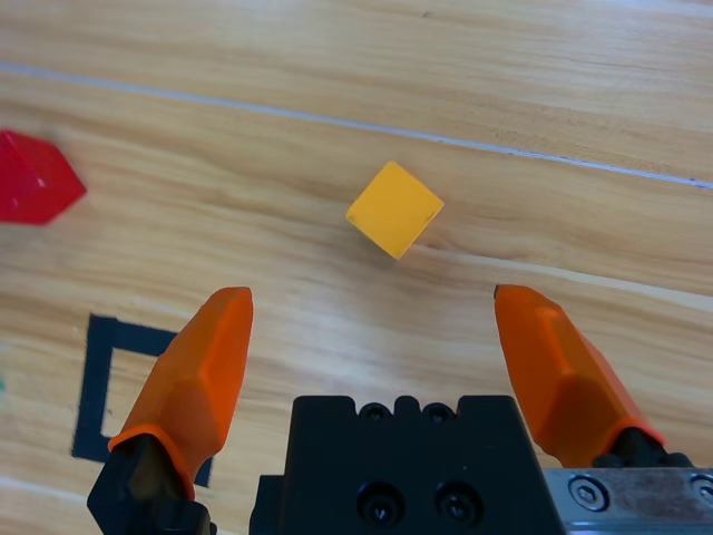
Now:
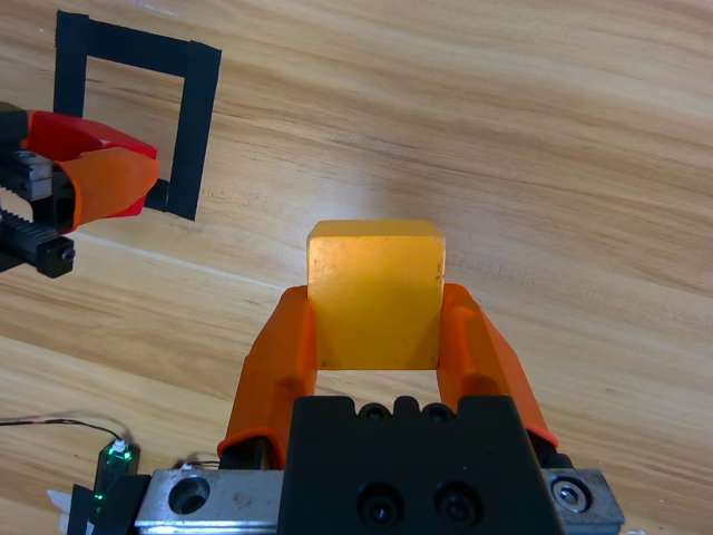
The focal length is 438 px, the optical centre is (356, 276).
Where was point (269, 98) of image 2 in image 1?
[274, 383]
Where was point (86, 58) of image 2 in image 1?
[112, 351]
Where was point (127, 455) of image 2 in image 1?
out of view
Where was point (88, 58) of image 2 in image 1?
[115, 351]
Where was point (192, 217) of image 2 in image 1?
[205, 485]
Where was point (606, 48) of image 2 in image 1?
hidden
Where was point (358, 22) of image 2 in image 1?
[349, 322]
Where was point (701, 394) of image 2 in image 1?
out of view
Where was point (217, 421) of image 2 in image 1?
out of view
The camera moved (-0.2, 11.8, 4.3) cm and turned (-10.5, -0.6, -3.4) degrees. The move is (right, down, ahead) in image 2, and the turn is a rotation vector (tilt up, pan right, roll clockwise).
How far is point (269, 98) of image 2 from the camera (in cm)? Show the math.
In image 1: (274, 383)
Lens distortion: small
Without the rotation = (274, 383) rotated by (10.5, 0.6, 3.4) degrees = (277, 296)
Disparity in y = 296 - 98 = 198 px
Pixels from centre = 296 - 276 = 20 px
Depth = (focal length * move down - pixels from centre * move ahead) / disparity = (438 * 11.8 - 20 * 4.3) / 198 = (5168.4 - 86) / 198 = 5082.4 / 198 = 25.7 cm
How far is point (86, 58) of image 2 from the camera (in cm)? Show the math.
In image 1: (112, 351)
Lens distortion: small
Without the rotation = (112, 351) rotated by (10.5, 0.6, 3.4) degrees = (119, 256)
Disparity in y = 256 - 58 = 198 px
Pixels from centre = 256 - 276 = -20 px
Depth = (focal length * move down - pixels from centre * move ahead) / disparity = (438 * 11.8 - (-20) * 4.3) / 198 = (5168.4 - (-86)) / 198 = 5254.4 / 198 = 26.5 cm
